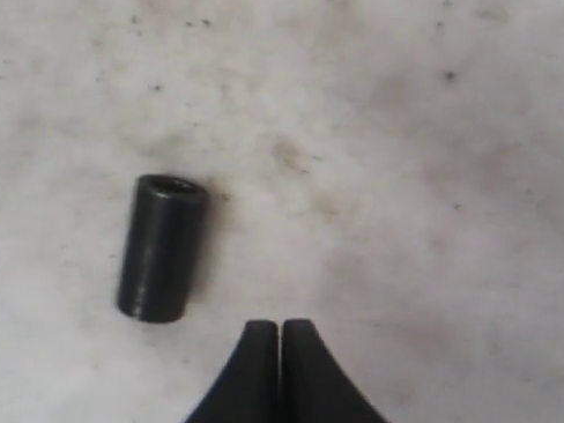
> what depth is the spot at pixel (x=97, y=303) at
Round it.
16cm
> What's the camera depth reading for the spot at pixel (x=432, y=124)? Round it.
14cm
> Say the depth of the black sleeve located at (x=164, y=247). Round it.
14cm
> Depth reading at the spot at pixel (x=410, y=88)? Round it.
14cm
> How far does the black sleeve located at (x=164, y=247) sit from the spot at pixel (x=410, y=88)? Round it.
7cm
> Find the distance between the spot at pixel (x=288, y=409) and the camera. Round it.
10cm
